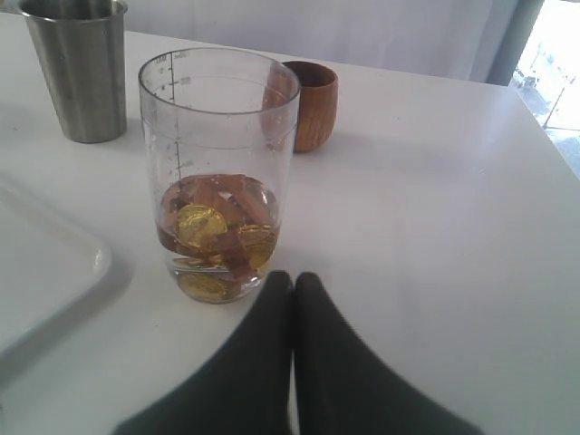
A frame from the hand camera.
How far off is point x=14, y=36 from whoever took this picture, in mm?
Around 656 mm
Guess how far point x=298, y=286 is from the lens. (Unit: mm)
Around 108 mm
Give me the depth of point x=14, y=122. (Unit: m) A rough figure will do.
Around 0.47 m
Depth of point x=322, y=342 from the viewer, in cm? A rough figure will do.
Around 8 cm
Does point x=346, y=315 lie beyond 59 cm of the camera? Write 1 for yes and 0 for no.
0
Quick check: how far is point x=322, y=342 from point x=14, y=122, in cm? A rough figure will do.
Around 50 cm
